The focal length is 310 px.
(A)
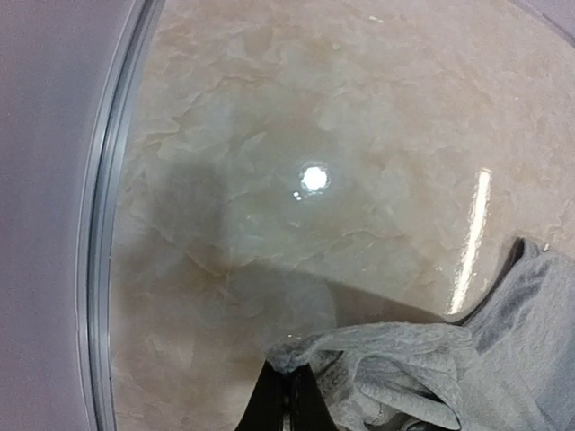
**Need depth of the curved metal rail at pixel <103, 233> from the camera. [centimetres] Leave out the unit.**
18.5

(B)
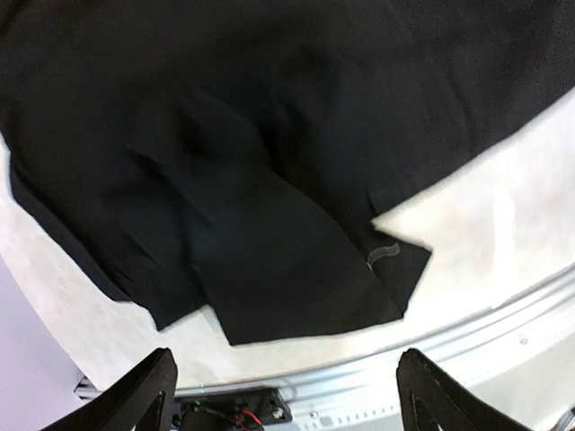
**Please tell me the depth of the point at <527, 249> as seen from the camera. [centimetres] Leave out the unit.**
23.2

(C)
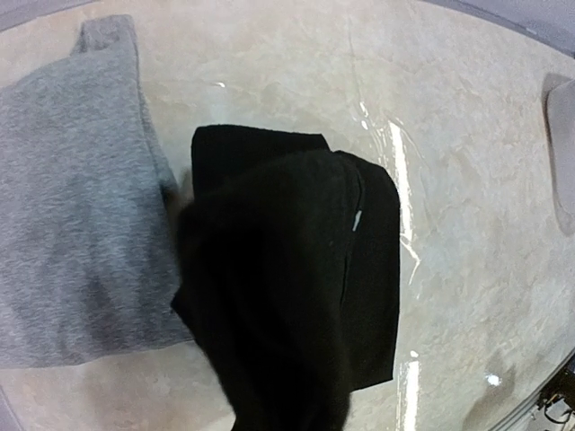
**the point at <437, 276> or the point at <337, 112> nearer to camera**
point at <337, 112>

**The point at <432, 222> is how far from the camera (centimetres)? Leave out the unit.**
30.1

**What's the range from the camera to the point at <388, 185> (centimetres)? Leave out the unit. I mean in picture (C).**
27.5

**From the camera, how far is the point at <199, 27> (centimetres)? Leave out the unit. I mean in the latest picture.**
22.8

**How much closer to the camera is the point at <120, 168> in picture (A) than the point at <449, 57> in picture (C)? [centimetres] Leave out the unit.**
11.9

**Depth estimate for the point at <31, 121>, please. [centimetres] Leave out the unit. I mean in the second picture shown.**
17.9

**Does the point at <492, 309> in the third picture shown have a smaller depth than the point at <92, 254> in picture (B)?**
no

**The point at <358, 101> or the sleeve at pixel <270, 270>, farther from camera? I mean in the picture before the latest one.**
sleeve at pixel <270, 270>

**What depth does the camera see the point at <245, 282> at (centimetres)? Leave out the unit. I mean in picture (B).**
21.6

